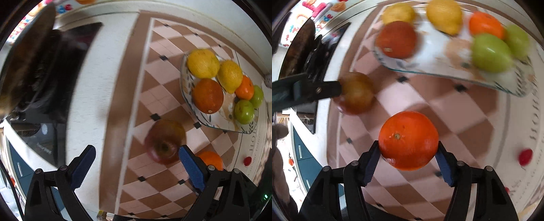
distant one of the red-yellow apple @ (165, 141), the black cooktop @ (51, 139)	black cooktop
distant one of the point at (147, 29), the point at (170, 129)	point at (147, 29)
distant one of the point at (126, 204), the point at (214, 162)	point at (126, 204)
